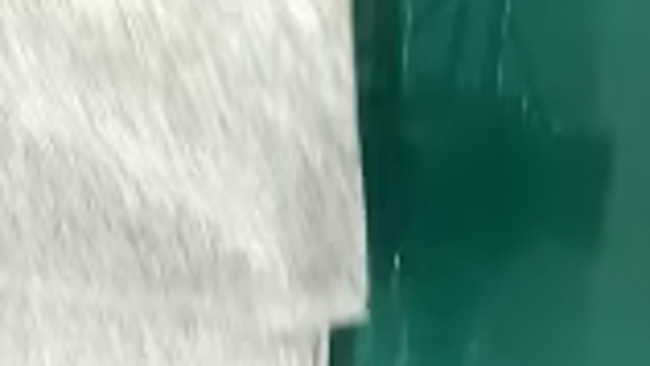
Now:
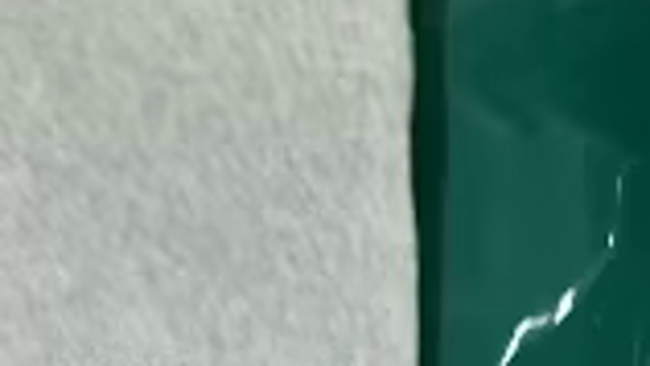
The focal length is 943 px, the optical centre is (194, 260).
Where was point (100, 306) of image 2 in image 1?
out of view
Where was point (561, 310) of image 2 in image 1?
out of view
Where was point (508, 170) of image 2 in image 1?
out of view
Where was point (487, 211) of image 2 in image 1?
out of view
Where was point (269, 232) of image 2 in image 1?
out of view
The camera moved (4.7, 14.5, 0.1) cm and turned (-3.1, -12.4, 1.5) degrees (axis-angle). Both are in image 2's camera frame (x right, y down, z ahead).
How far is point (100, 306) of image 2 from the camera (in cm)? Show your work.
Match in image 1: out of view, so can't triangulate
Estimated depth: about 33.1 cm
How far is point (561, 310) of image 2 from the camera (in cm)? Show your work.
Match in image 1: out of view, so can't triangulate
Estimated depth: about 26.5 cm
